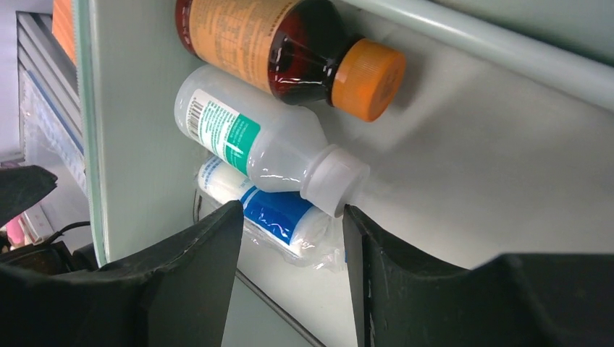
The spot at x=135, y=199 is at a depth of 0.192 m.
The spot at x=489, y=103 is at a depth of 0.118 m.
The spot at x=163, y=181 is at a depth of 0.204 m.
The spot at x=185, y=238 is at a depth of 0.097 m.
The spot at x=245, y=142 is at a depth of 0.140 m.
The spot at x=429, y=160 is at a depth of 0.138 m.
